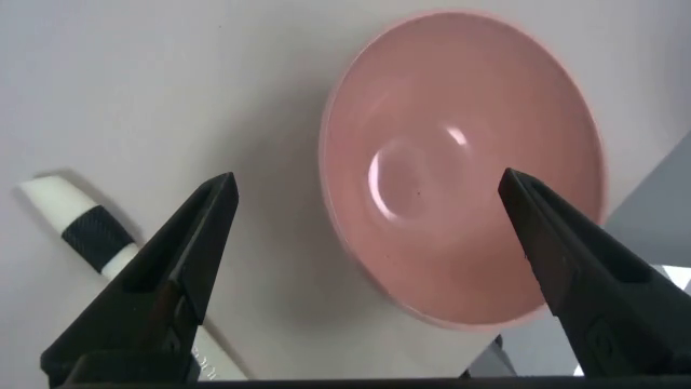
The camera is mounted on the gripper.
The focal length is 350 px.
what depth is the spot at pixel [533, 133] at Roughly 8.2 inches.
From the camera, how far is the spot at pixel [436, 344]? That's 9.3 inches.
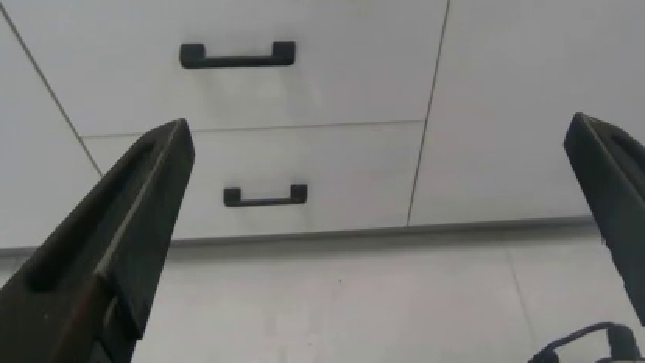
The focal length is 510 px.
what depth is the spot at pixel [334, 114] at Roughly 21.7 inches.
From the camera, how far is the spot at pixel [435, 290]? That's 31.5 inches.
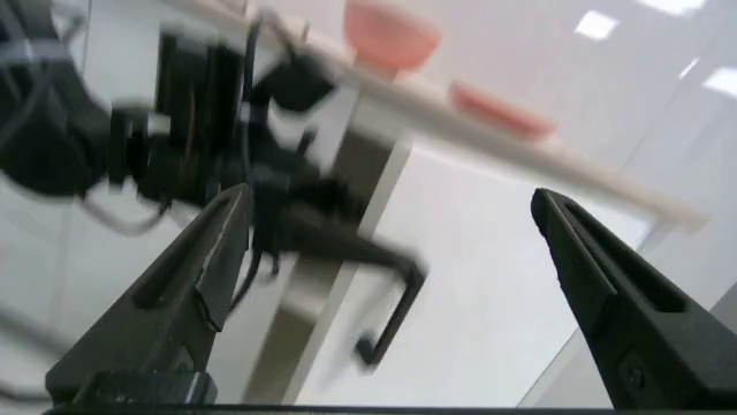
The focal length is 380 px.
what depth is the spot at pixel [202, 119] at Roughly 9.6 inches.
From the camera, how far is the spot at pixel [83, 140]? That's 9.8 inches.
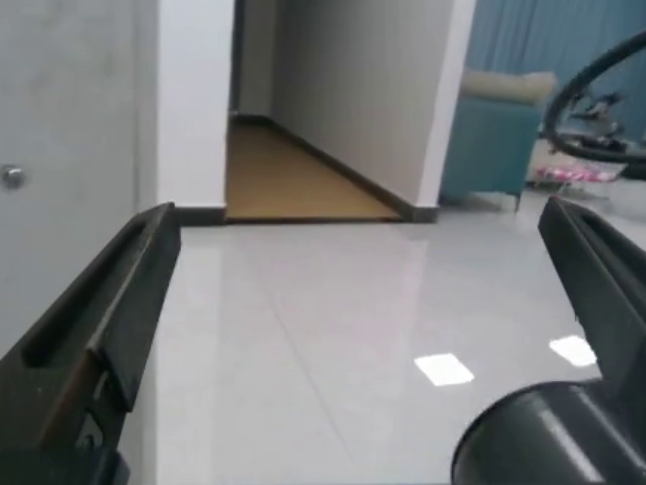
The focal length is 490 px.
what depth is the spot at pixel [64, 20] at Roughly 12.6 inches.
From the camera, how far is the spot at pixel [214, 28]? That's 65.6 inches.
